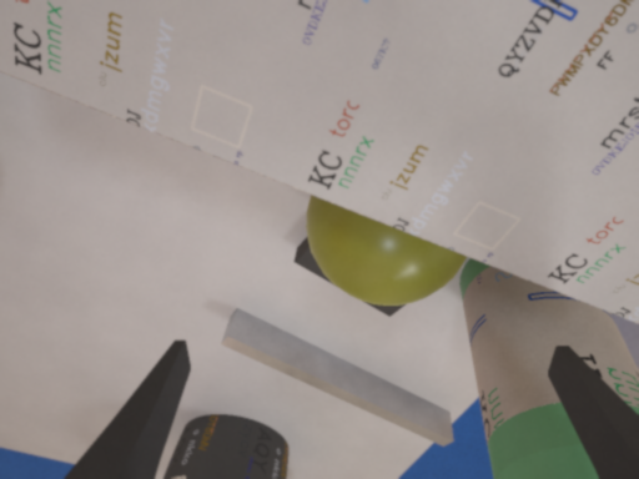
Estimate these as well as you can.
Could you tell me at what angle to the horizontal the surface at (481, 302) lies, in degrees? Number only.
90
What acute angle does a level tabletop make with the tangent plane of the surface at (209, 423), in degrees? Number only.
85
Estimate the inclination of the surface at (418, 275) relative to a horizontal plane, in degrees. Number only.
20
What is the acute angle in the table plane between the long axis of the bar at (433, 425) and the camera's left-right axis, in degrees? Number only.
33
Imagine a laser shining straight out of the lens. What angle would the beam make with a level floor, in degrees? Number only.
50
